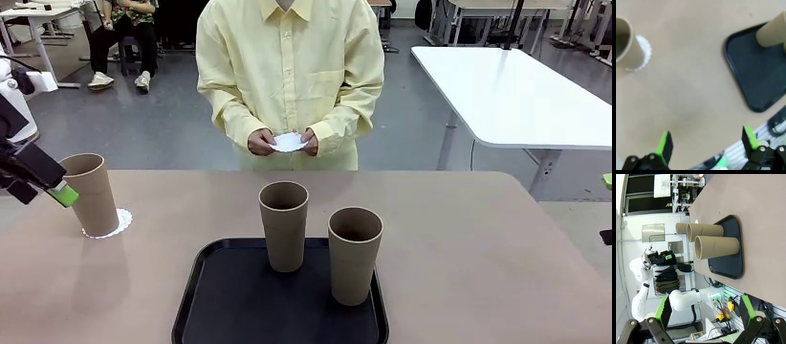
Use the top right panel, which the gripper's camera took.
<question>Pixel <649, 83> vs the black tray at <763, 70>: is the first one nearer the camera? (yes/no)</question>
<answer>yes</answer>
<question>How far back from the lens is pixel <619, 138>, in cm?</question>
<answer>That's 30.5 cm.</answer>
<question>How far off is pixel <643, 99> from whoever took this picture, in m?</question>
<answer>0.323 m from the camera.</answer>
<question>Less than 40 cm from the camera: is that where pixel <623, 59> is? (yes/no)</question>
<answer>yes</answer>
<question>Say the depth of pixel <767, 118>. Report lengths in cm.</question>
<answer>Estimated at 40.2 cm.</answer>
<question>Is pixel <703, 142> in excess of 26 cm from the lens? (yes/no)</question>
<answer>yes</answer>
